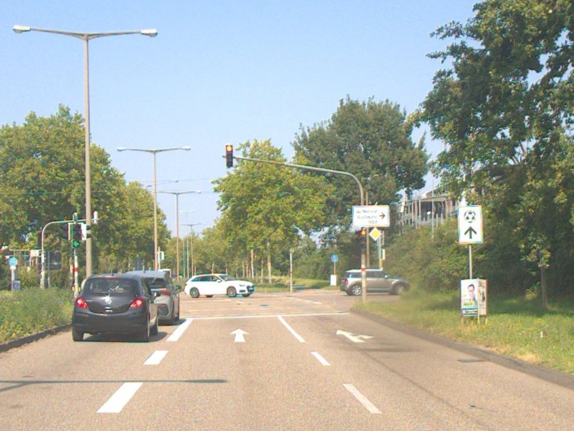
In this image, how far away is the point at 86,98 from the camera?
125ft

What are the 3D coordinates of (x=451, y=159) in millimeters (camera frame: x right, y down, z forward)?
(4681, -1526, 28951)

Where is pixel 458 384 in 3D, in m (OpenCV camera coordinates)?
(2.45, 2.30, 14.36)

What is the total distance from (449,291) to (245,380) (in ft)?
91.7

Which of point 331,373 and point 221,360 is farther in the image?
point 221,360

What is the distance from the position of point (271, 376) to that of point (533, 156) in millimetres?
12776

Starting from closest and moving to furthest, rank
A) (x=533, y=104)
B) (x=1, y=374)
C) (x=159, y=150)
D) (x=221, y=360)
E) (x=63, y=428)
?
1. (x=63, y=428)
2. (x=1, y=374)
3. (x=221, y=360)
4. (x=533, y=104)
5. (x=159, y=150)

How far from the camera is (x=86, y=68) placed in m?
38.3

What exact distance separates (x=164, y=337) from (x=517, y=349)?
986cm

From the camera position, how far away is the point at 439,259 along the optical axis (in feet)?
154

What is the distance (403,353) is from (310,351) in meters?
1.88

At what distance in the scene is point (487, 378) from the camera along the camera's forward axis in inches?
598

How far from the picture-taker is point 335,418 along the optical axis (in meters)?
11.0

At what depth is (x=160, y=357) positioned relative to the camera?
18808 mm

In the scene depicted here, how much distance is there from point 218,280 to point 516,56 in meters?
40.2

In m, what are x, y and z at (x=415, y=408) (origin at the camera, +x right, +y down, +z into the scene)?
(1.51, 2.16, 11.80)

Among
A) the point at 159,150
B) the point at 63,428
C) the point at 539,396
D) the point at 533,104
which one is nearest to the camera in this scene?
the point at 63,428

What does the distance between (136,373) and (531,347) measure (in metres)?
7.11

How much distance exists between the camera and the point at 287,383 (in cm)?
1444

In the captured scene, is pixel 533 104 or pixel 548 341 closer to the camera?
pixel 548 341

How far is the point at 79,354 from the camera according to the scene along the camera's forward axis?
1912 cm

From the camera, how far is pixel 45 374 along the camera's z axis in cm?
1531

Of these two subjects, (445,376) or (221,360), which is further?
(221,360)
